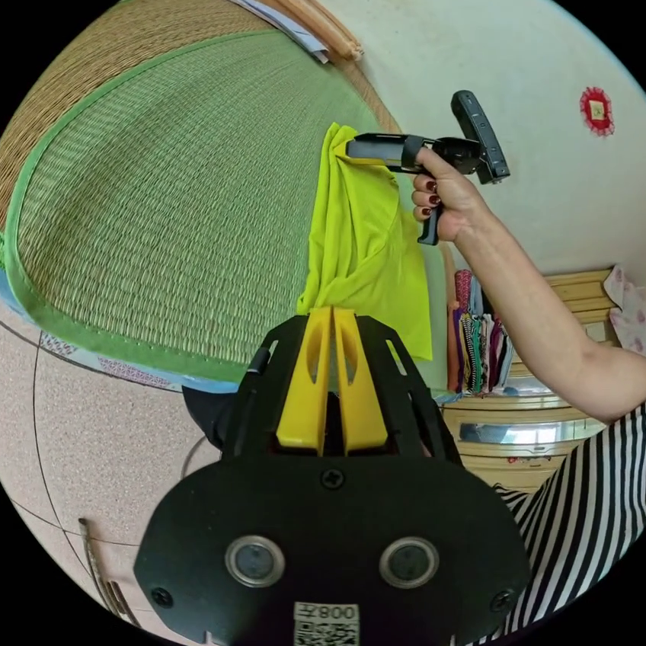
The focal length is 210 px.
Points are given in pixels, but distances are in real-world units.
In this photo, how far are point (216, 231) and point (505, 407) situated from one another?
9.304ft

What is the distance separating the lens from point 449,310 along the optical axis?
1.293 metres

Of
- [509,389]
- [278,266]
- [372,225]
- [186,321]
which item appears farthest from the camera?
[509,389]

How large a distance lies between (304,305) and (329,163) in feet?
0.989

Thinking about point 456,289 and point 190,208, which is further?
point 456,289

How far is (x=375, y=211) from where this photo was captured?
1.301ft

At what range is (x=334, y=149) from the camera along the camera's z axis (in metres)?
0.355

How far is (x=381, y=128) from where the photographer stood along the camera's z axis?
654 millimetres

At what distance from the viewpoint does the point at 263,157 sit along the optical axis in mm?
241

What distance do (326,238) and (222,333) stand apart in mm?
203

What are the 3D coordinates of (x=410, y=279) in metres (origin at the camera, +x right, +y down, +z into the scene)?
(0.219, -0.110, 0.507)

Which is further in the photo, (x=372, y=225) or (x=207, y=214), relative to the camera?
(x=372, y=225)

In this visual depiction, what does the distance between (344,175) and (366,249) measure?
0.549 ft

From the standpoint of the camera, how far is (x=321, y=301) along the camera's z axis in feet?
0.872

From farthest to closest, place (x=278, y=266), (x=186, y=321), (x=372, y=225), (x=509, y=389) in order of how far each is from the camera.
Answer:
(x=509, y=389)
(x=372, y=225)
(x=278, y=266)
(x=186, y=321)

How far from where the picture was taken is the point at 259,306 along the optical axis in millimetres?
229

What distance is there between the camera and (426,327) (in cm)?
50.9

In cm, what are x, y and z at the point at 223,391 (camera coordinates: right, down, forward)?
(-13.7, 9.3, 27.0)

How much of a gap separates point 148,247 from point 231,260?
8.5 cm

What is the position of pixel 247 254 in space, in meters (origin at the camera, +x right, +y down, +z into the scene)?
(-0.084, -0.075, 0.222)

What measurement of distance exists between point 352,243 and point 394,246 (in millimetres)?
160

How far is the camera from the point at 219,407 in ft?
0.922

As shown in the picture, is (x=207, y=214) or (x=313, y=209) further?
(x=313, y=209)
